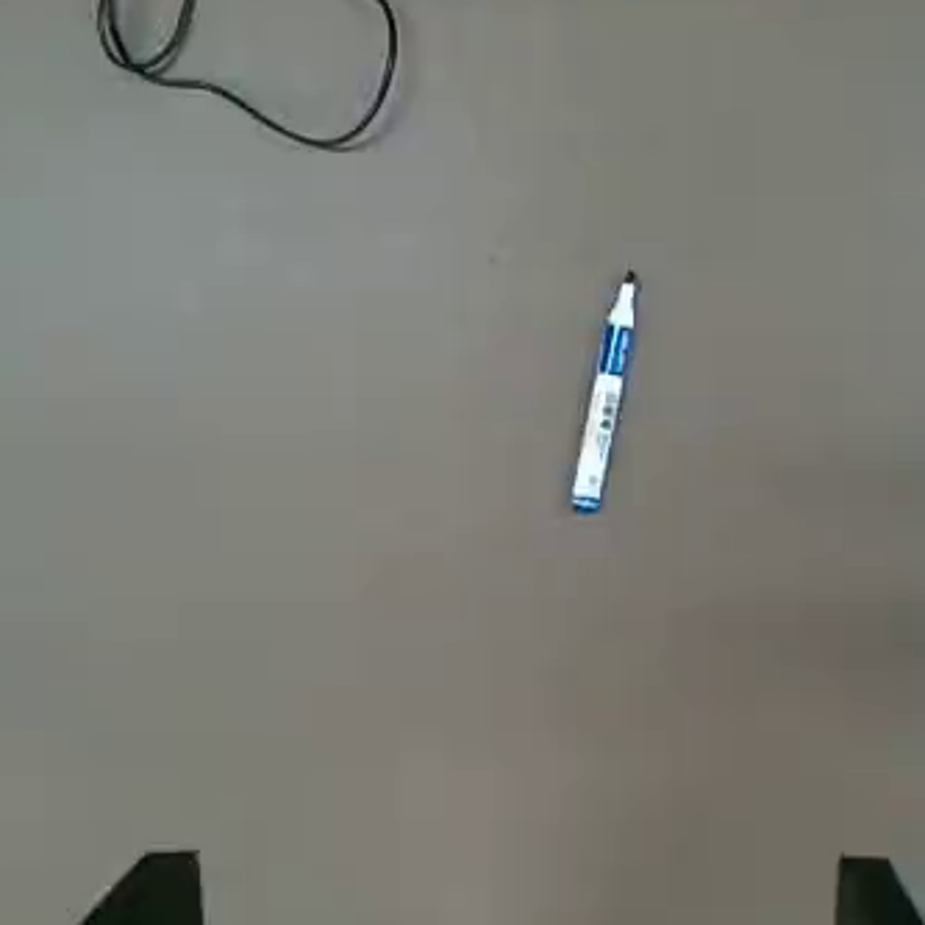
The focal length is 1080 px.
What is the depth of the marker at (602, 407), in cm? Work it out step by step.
Actual span ≈ 13.6 cm
Edge pixels: (583, 512), (629, 272)
Span in the image = √((629 - 583)² + (512 - 272)²) = 244 px
Distance = focal length × actual span / span in the image = 1080 × 13.6 / 244 = 60.2 cm
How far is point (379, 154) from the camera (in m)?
0.595
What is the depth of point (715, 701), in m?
0.644
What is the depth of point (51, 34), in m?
0.587
